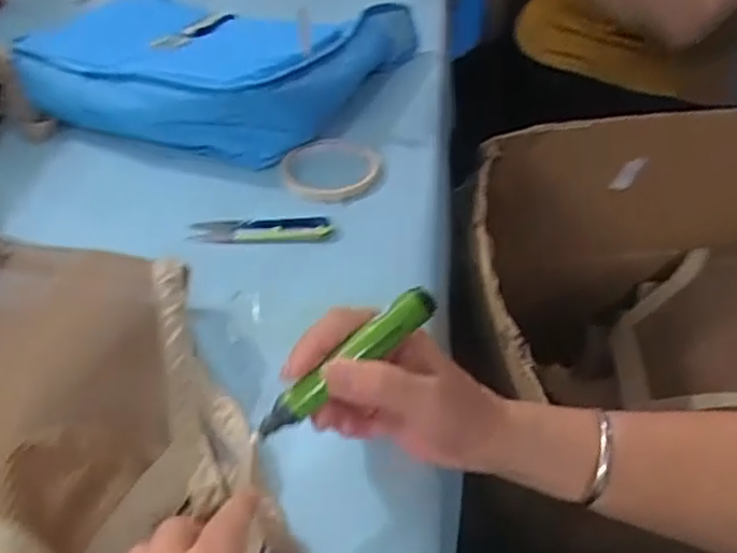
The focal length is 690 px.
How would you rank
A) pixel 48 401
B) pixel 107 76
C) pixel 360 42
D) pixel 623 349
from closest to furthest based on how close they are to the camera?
pixel 48 401 < pixel 107 76 < pixel 360 42 < pixel 623 349

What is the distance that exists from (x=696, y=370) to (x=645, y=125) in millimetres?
277

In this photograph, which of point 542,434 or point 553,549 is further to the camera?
point 553,549

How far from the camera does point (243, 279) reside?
0.533m

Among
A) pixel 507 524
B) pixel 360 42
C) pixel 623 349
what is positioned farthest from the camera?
pixel 623 349

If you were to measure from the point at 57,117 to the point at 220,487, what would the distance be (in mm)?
454

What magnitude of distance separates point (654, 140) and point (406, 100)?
278 millimetres

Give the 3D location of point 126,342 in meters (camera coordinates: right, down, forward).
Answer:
(-0.181, 0.049, 0.506)

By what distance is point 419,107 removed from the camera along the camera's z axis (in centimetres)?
75.4

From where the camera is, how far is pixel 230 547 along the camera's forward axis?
30.4 centimetres

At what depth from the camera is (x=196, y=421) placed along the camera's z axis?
0.420m

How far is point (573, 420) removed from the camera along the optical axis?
40.5cm

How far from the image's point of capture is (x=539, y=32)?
917 millimetres

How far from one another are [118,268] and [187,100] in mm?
187

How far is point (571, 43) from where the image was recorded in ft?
3.023

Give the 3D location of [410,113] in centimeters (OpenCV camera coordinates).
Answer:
(4.4, -17.4, 73.8)

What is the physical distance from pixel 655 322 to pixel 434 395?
1.849ft

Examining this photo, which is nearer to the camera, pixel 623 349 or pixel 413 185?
pixel 413 185

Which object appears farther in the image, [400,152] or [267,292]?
[400,152]

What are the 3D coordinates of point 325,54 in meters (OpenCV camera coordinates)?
(-0.042, -0.218, 0.670)

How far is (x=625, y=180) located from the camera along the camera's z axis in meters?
0.806

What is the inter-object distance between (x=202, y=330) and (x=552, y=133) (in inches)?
17.73

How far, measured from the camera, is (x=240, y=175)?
632 millimetres
